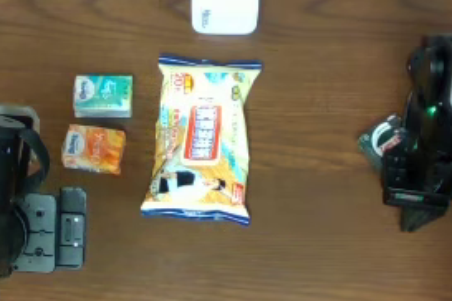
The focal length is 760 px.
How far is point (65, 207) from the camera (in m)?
0.617
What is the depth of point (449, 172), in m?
0.809
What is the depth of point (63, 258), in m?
0.619
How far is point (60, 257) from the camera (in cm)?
61.9
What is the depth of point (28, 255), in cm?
59.7
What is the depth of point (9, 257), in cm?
54.1
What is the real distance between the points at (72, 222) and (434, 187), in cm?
42.0
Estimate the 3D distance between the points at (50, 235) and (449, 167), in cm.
44.0
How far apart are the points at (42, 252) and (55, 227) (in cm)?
2.3
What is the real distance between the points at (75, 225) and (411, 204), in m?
0.408
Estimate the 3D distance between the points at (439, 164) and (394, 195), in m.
0.062
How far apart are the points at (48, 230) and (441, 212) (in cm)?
46.4
